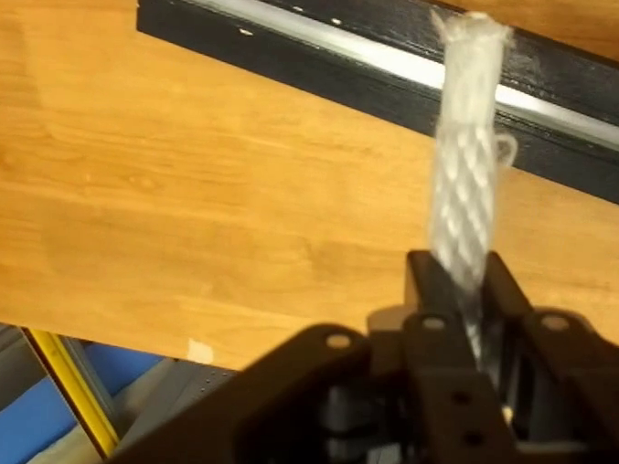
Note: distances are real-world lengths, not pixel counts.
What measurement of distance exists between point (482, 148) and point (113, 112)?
396 mm

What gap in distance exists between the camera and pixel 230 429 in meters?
0.097

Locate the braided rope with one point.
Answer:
[466,160]

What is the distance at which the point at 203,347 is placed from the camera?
1.926 ft

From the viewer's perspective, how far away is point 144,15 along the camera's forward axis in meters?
0.390

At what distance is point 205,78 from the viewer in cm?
46.4

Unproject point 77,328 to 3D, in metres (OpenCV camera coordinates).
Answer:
(-0.212, 0.088, 0.624)

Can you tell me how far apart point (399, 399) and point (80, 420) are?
47.77 inches

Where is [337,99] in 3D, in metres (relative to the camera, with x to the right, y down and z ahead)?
(0.016, -0.075, 0.378)

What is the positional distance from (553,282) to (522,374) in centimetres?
34.9

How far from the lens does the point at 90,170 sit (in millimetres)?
533

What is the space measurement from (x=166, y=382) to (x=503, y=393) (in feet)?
4.177

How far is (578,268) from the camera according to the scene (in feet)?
1.461

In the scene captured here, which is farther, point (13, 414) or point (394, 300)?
point (13, 414)

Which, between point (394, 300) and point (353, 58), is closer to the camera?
point (353, 58)

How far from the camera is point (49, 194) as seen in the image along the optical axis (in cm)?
55.8

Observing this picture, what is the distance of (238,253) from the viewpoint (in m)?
0.527

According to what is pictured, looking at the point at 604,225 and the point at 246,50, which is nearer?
the point at 246,50
